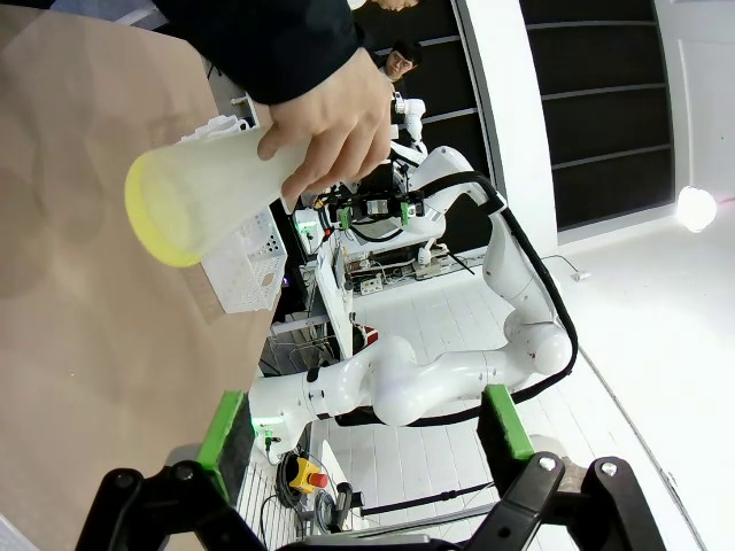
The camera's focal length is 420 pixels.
[request] As seen in the photo, which lies farther from the camera: the spot at pixel (239, 297) or the spot at pixel (473, 127)? Tell me briefly.
[reply] The more distant is the spot at pixel (473, 127).
[request] which one closer to camera, the spot at pixel (552, 47) or the spot at pixel (562, 428)? Tell me briefly.
[reply] Closer: the spot at pixel (562, 428)
[request] Tell me which of the spot at pixel (635, 468) and the spot at pixel (618, 171) sits nearer to the lens. Tell me briefly.
[reply] the spot at pixel (635, 468)
[request] how far away is the spot at pixel (32, 383) from the camera in this shot
Tell me briefly.
[reply] Roughly 0.23 metres.
